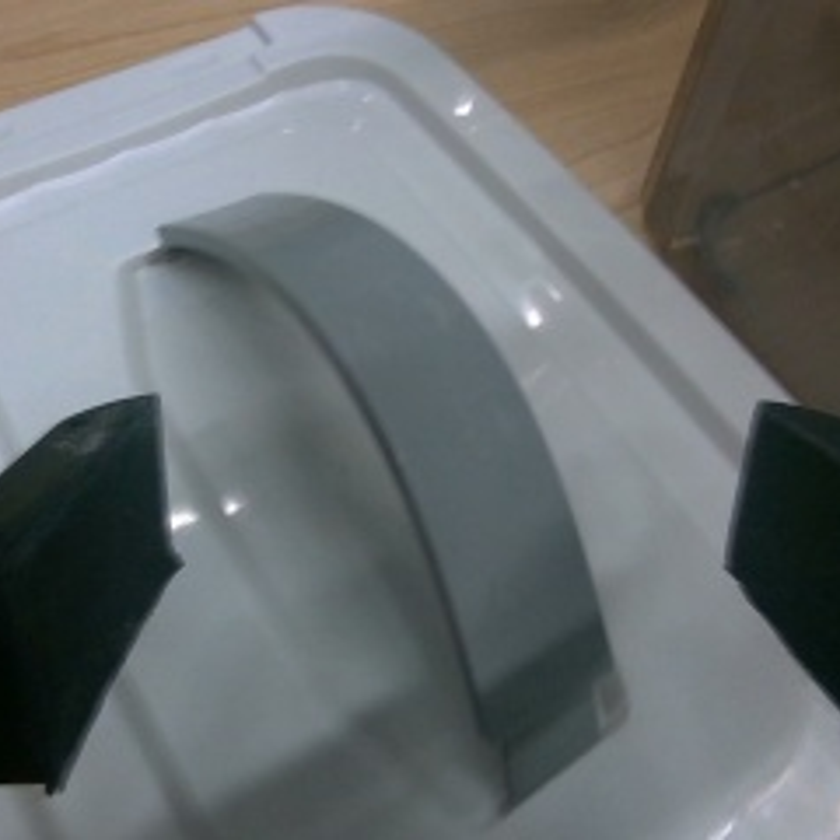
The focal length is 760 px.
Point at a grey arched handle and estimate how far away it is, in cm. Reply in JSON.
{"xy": [390, 320], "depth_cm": 11.1}
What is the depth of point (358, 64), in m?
0.207
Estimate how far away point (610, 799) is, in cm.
12.9
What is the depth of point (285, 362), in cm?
16.4
